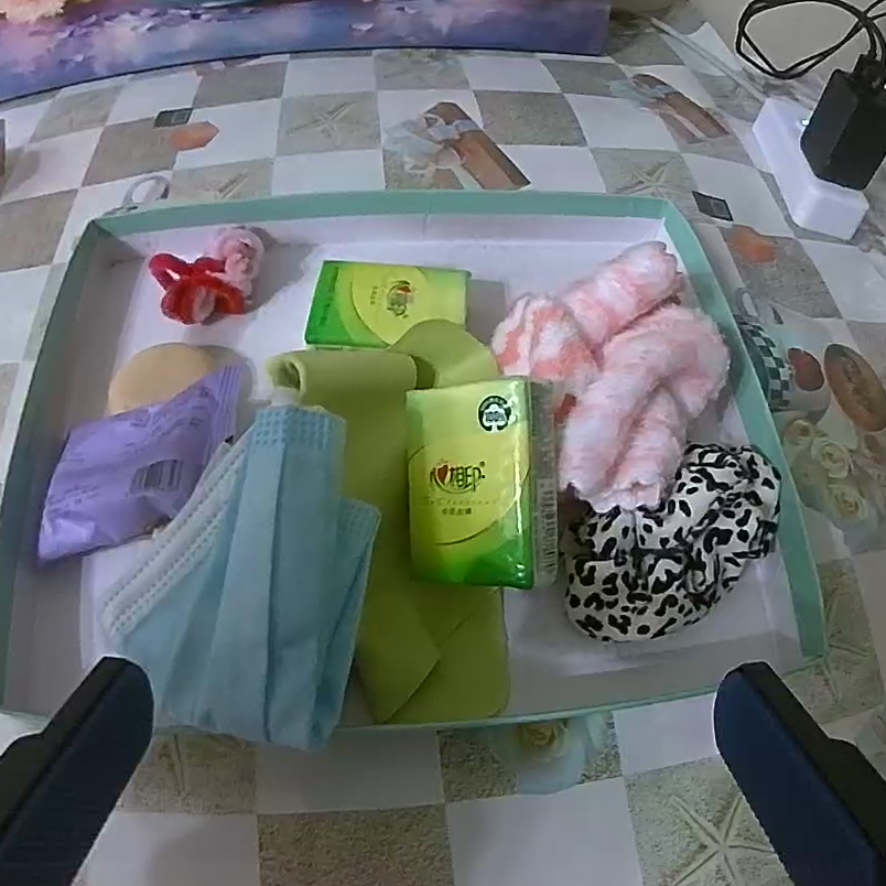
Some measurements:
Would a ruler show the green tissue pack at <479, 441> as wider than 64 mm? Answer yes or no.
No.
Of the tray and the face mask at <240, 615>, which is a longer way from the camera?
The tray.
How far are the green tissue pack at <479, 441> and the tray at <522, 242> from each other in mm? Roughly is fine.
About 161 mm.
